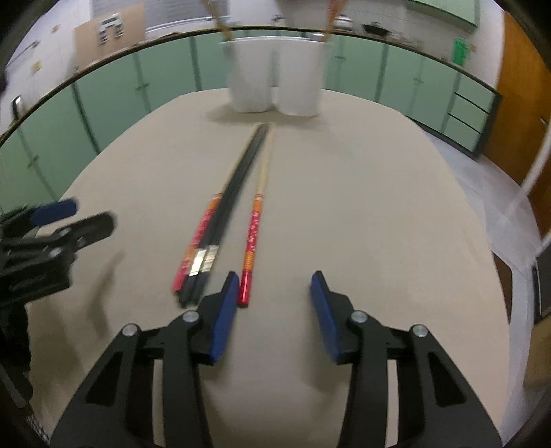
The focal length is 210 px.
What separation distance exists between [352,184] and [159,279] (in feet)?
0.584

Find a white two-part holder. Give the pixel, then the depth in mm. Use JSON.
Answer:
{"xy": [272, 76], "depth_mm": 247}

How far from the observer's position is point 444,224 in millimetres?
155

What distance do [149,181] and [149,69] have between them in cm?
137.0

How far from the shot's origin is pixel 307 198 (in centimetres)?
17.3

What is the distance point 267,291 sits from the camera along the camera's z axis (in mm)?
124

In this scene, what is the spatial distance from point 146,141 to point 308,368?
341 mm

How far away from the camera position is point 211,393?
0.083 metres

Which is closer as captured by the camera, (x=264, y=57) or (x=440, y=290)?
(x=440, y=290)

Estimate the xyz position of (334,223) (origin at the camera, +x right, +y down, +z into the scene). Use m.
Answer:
(0.044, -0.002, 0.156)

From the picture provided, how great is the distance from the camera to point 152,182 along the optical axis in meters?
0.193

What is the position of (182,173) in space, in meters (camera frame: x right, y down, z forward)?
(-0.098, -0.055, 0.199)

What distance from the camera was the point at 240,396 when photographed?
0.275ft

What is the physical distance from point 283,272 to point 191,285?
0.059 meters

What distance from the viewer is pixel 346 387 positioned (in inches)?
3.34

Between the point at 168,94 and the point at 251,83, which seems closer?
the point at 251,83

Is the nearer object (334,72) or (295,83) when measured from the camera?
(295,83)

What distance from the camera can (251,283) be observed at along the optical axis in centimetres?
12.7
